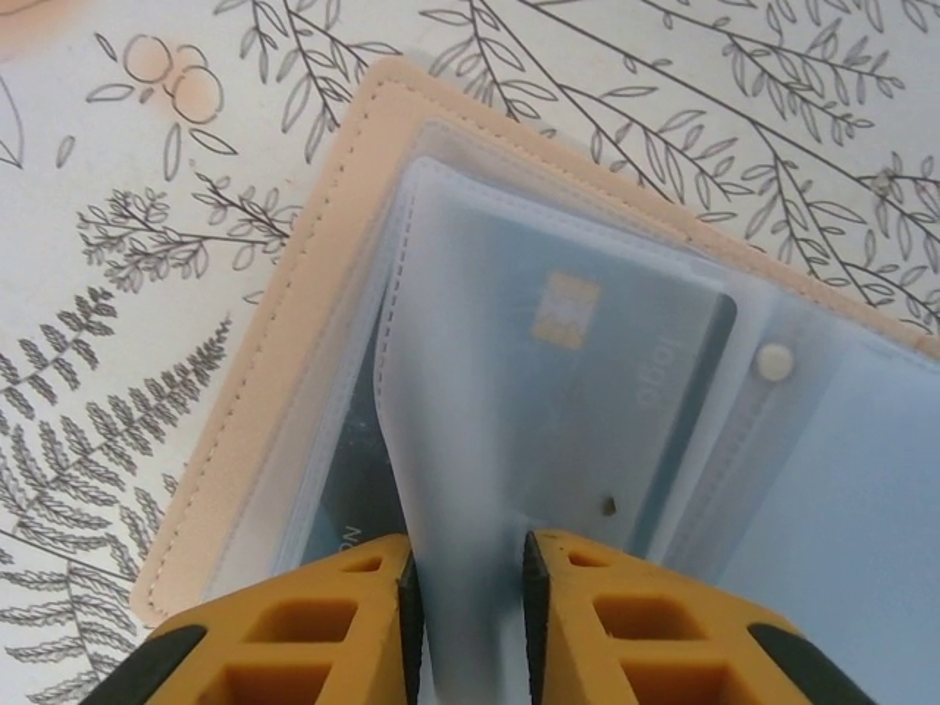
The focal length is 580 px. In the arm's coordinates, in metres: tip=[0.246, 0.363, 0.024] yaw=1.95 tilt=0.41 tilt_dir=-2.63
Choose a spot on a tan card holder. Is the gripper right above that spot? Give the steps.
Tan card holder: pixel (290, 301)
Going straight down, the gripper lands at: (476, 549)
Gap right in the picture ≈ -0.033 m
Gap up in the picture ≈ 0.042 m
Picture right, in the arm's axes = (cos(yaw), sin(yaw)) = (cos(1.95), sin(1.95)) = (-0.370, 0.929)
Picture up, in the arm's axes = (-sin(yaw), cos(yaw)) = (-0.929, -0.370)
Move = gap right * picture right + gap up * picture up = -0.033 * (-0.370, 0.929) + 0.042 * (-0.929, -0.370) = (-0.027, -0.046) m
Goal = tip + move = (0.246, 0.363) + (-0.027, -0.046) = (0.219, 0.317) m
Distance to move = sqrt((-0.027)^2 + (-0.046)^2) = 0.053 m
Lined up (within 0.02 m)? 0.053 >= 0.02, so no
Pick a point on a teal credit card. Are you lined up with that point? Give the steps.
Teal credit card: pixel (624, 375)
Going straight down, the gripper lands at: (476, 549)
Gap right in the picture ≈ 0.026 m
Gap up in the picture ≈ 0.030 m
Picture right, in the arm's axes = (cos(yaw), sin(yaw)) = (cos(1.95), sin(1.95)) = (-0.370, 0.929)
Picture up, in the arm's axes = (-sin(yaw), cos(yaw)) = (-0.929, -0.370)
Move = gap right * picture right + gap up * picture up = 0.026 * (-0.370, 0.929) + 0.030 * (-0.929, -0.370) = (-0.037, 0.013) m
Goal = tip + move = (0.246, 0.363) + (-0.037, 0.013) = (0.209, 0.376) m
Distance to move = sqrt((-0.037)^2 + 0.013^2) = 0.039 m
Lined up (within 0.02 m)? 0.039 >= 0.02, so no
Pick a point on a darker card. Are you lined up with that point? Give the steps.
Darker card: pixel (348, 507)
Going straight down, the gripper lands at: (476, 549)
Gap right in the picture ≈ -0.024 m
Gap up in the picture ≈ 0.005 m
Picture right, in the arm's axes = (cos(yaw), sin(yaw)) = (cos(1.95), sin(1.95)) = (-0.370, 0.929)
Picture up, in the arm's axes = (-sin(yaw), cos(yaw)) = (-0.929, -0.370)
Move = gap right * picture right + gap up * picture up = -0.024 * (-0.370, 0.929) + 0.005 * (-0.929, -0.370) = (0.004, -0.024) m
Goal = tip + move = (0.246, 0.363) + (0.004, -0.024) = (0.250, 0.339) m
Distance to move = sqrt(0.004^2 + (-0.024)^2) = 0.024 m
Lined up (within 0.02 m)? 0.024 >= 0.02, so no
